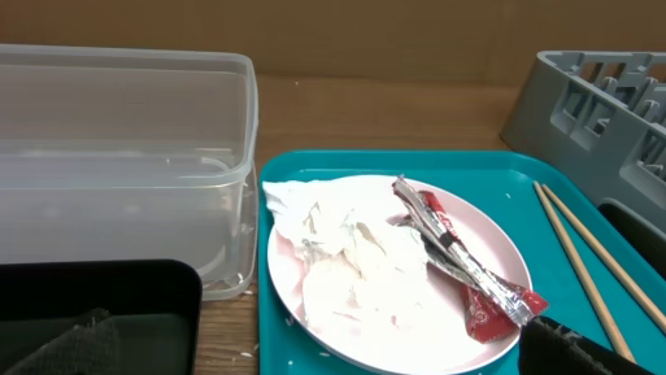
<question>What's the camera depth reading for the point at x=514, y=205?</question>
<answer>40.0 cm</answer>
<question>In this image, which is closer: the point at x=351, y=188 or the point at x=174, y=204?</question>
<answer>the point at x=174, y=204</answer>
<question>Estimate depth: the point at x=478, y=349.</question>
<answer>26.8 cm</answer>
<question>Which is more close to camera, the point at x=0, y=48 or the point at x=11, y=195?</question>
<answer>the point at x=11, y=195</answer>
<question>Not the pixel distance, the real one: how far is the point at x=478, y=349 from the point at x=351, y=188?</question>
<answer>15.9 cm</answer>
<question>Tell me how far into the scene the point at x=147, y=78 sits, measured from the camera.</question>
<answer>36.0 cm</answer>
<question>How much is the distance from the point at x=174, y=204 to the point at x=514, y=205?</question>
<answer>30.9 cm</answer>
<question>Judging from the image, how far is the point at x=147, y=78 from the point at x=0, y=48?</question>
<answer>11.5 cm</answer>
